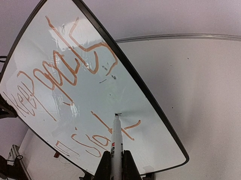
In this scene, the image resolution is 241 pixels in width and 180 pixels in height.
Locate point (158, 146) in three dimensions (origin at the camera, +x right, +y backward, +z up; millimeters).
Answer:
(55, -160, -76)

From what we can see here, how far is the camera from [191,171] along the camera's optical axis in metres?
0.186

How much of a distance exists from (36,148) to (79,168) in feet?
1.115

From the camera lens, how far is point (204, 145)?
0.663 ft

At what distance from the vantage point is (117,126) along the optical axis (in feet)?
0.386

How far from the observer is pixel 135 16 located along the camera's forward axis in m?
0.457

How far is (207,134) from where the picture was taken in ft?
0.690

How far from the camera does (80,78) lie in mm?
122

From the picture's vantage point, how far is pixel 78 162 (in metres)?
0.222

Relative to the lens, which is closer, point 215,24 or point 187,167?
point 187,167

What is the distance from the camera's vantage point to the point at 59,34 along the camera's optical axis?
0.331ft

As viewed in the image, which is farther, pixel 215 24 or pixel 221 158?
pixel 215 24

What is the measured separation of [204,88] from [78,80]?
0.285 m

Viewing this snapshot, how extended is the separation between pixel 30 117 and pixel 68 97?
0.099 metres

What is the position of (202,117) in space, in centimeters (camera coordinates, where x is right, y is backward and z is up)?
(18.2, -23.3, -5.9)

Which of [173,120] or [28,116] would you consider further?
[173,120]

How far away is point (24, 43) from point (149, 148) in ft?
0.665
